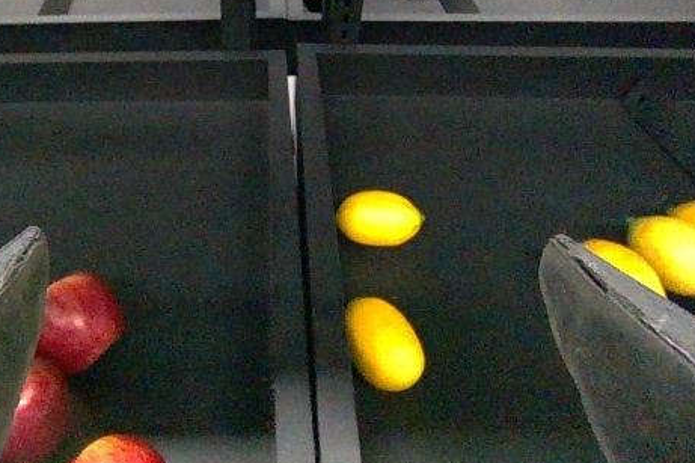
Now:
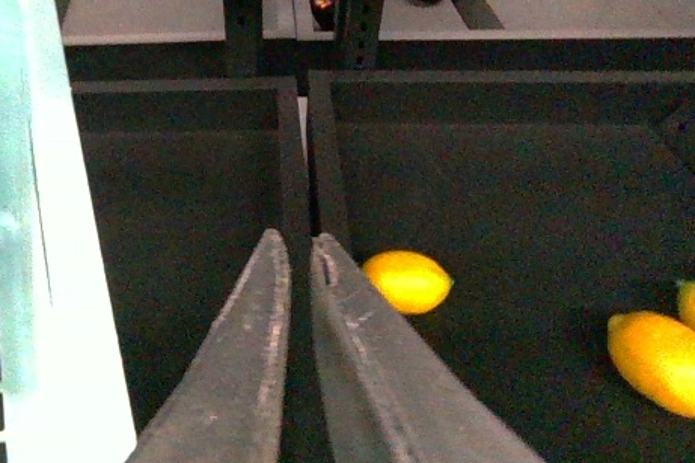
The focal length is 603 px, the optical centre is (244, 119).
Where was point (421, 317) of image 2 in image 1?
[393, 249]
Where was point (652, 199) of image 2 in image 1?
[612, 159]
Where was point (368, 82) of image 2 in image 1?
[352, 53]
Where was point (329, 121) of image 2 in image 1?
[315, 86]
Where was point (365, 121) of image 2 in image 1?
[350, 91]
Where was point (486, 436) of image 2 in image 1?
on the gripper
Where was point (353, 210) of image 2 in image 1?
[336, 164]
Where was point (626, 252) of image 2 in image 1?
[586, 200]
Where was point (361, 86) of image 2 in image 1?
[345, 57]
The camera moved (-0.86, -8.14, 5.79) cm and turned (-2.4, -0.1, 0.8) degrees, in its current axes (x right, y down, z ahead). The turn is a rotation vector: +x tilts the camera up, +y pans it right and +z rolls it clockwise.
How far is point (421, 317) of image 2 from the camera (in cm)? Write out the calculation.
Match in image 1: (393, 249)
Lens distortion: small
Corrected for the turn = (393, 249) rotated by (2.4, 0.1, -0.8) degrees = (395, 221)
Parallax in y = 221 - 317 = -96 px
Pixels from centre = 221 - 119 = 102 px
Depth = (focal length × move down - pixels from centre × move ahead) / parallax = (603 × (-8.14) - 102 × 5.79) / (-96) = (-4908.42 - 590.58) / (-96) = -5499 / (-96) = 57.3 cm
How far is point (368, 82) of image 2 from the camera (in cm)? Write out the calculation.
Match in image 1: (352, 53)
Lens distortion: small
Corrected for the turn = (352, 53) rotated by (2.4, 0.1, -0.8) degrees = (353, 26)
Parallax in y = 26 - 82 = -56 px
Pixels from centre = 26 - 119 = -93 px
Depth = (focal length × move down - pixels from centre × move ahead) / parallax = (603 × (-8.14) - (-93) × 5.79) / (-56) = (-4908.42 - (-538.47)) / (-56) = -4369.95 / (-56) = 78.0 cm
